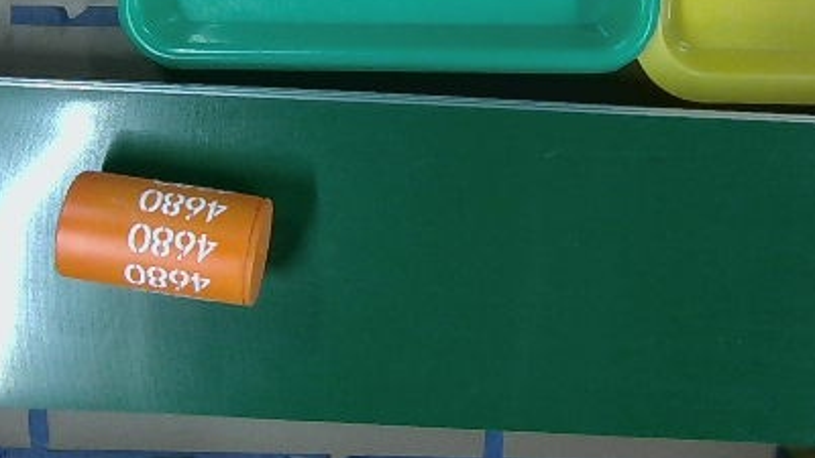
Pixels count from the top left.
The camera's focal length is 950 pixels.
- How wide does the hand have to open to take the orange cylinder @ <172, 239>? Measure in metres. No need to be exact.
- 0.04 m.
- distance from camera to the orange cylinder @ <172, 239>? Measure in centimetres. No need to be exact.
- 39 cm.
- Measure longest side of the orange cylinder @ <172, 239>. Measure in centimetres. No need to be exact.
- 9 cm.
